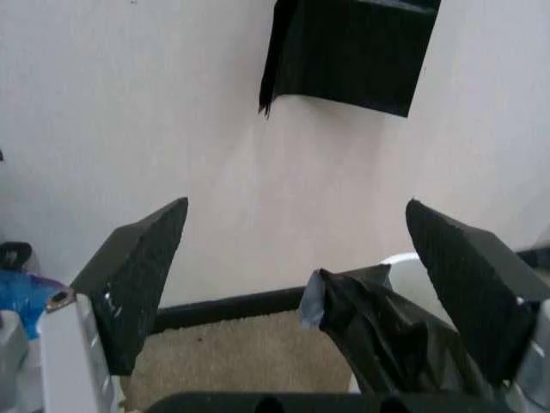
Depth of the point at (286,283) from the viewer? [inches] 28.1 inches
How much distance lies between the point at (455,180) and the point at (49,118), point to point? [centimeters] 85.2 centimeters
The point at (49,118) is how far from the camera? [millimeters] 412 millimeters
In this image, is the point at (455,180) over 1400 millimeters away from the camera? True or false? False
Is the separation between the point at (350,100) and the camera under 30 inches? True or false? True
